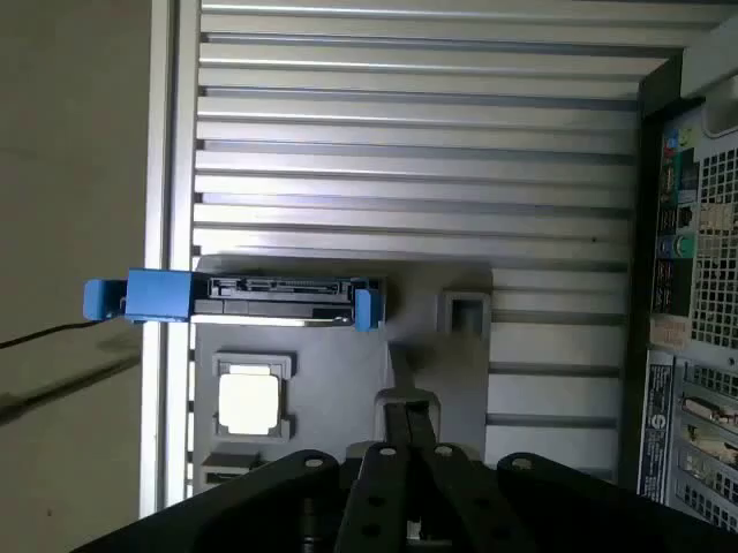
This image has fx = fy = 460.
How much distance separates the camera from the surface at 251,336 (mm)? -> About 332 mm from the camera.
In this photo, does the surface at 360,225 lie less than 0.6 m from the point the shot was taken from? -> yes
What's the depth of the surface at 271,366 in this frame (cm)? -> Around 33 cm.
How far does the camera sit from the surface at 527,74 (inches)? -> About 13 in.
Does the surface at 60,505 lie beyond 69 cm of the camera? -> yes
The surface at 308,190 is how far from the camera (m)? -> 0.34 m.
